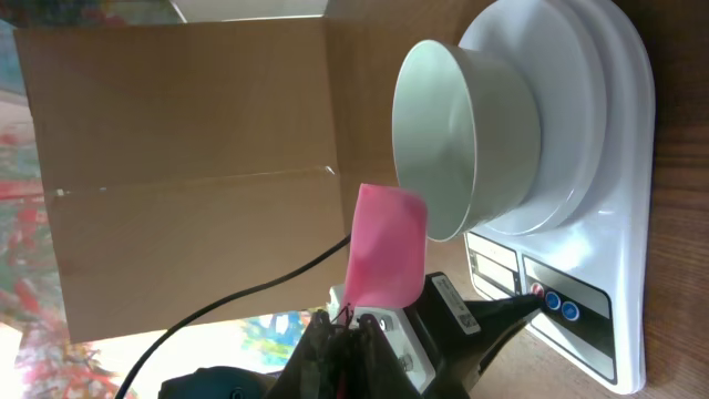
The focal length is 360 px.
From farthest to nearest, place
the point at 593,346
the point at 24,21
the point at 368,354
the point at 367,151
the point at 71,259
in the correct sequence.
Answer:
the point at 24,21 > the point at 71,259 > the point at 367,151 > the point at 593,346 > the point at 368,354

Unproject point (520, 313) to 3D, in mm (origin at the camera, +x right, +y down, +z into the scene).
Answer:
(105, 71, 223)

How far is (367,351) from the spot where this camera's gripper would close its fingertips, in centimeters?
2.5

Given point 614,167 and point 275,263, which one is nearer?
point 614,167

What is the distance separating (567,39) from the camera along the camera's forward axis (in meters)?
0.166

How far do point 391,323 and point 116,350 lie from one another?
9.153ft

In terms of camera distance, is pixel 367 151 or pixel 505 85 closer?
pixel 505 85

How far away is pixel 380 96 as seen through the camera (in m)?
0.574

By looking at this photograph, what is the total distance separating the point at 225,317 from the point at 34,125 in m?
0.678

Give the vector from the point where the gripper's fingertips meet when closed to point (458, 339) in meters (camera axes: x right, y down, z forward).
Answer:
(0.050, 0.031, 0.073)

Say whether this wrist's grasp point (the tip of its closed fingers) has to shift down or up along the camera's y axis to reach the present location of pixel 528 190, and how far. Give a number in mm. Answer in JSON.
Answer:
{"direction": "up", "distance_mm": 40}

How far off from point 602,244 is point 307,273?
90.1 centimetres

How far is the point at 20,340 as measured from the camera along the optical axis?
2163 millimetres

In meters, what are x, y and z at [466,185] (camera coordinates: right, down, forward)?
(0.083, -0.010, 0.260)

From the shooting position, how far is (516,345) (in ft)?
0.979

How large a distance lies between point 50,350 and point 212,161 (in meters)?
2.283

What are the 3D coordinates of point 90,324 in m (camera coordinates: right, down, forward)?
(-0.692, 0.331, 0.943)

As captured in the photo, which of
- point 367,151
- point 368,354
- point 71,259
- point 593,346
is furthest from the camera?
point 71,259

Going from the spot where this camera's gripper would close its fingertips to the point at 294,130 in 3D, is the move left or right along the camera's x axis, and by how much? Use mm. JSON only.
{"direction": "left", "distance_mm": 156}

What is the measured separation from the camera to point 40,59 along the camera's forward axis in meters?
0.863

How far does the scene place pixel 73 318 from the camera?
0.936 meters

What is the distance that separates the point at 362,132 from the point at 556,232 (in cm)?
53.6

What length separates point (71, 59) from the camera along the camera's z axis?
872mm

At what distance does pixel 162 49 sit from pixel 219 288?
0.639m

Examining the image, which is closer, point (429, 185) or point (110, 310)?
point (429, 185)

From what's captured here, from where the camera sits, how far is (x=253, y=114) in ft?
3.128

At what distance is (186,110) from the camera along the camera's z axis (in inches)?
36.34
